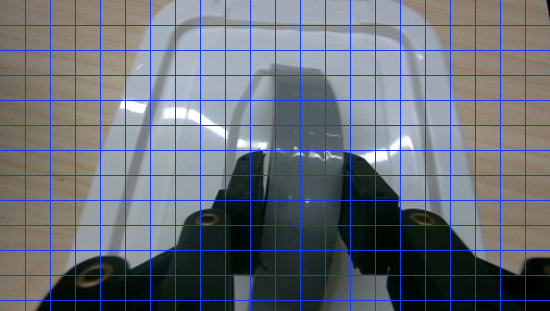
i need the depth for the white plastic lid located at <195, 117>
15 centimetres
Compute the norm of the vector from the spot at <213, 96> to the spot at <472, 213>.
14 centimetres
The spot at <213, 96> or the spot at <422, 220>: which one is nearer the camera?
the spot at <422, 220>
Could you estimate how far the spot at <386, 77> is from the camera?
15 centimetres
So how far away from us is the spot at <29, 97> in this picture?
16 centimetres
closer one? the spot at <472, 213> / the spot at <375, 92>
the spot at <472, 213>
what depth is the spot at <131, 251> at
13 centimetres
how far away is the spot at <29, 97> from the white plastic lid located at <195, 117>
10 centimetres
